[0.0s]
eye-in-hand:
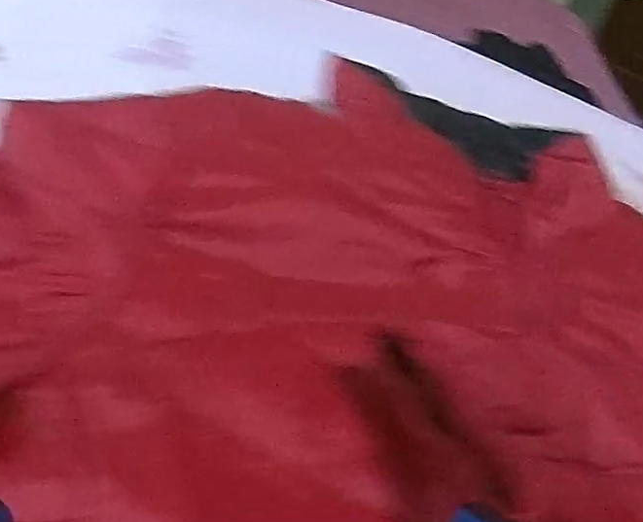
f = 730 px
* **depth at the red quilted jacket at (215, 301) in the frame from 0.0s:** 24 cm
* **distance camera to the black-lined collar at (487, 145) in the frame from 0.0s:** 40 cm
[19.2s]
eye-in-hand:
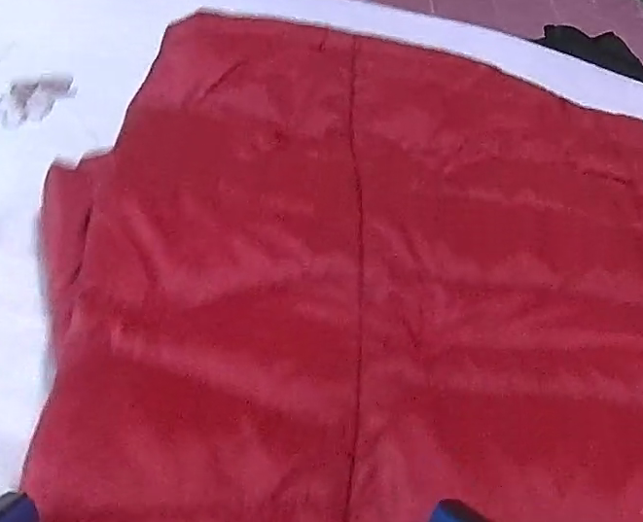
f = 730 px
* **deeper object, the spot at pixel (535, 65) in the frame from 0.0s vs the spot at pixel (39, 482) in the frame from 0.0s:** the spot at pixel (535, 65) in the frame from 0.0s
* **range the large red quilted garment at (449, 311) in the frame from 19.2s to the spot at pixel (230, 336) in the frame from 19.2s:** 7 cm
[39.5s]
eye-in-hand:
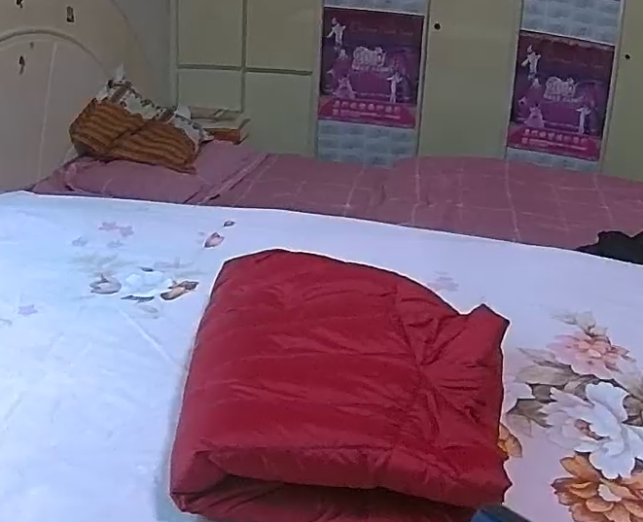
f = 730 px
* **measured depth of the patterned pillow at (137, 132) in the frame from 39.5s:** 204 cm
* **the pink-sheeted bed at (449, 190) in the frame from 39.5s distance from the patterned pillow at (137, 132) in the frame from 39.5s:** 89 cm
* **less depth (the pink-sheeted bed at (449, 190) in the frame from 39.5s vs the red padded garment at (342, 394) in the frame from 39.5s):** the red padded garment
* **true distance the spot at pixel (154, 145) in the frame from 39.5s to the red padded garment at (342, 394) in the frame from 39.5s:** 169 cm
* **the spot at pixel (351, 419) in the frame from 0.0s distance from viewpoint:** 22 cm
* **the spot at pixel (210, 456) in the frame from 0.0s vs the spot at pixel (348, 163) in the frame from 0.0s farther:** the spot at pixel (348, 163) in the frame from 0.0s
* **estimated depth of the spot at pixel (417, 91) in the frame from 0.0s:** 45 cm
